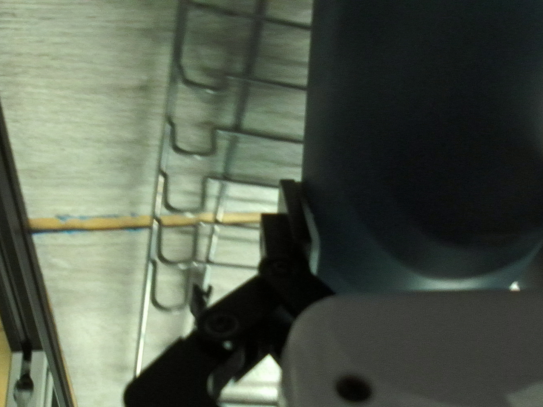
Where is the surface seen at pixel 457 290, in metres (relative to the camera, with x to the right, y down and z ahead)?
(0.037, 0.018, 0.085)

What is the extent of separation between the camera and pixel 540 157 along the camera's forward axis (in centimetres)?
10.2

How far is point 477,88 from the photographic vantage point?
95 millimetres

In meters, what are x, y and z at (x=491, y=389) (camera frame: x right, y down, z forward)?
(0.034, 0.029, 0.066)

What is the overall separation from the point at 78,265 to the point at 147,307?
49 mm

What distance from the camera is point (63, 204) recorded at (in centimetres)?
21.1

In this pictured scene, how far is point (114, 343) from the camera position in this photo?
0.843 ft

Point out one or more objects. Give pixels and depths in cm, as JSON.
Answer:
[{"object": "cup", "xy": [436, 136], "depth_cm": 10.3}]

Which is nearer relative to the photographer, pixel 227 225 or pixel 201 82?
pixel 201 82

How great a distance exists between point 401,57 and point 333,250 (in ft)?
0.205

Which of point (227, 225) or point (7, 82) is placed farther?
point (227, 225)

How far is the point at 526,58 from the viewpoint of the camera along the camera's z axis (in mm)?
90

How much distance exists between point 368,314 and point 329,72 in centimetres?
6.6

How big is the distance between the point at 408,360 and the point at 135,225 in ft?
0.598

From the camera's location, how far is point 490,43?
3.53 inches

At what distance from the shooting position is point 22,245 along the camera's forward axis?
21.6 centimetres

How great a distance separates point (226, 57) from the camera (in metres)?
0.190

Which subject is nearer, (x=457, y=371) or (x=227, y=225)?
(x=457, y=371)
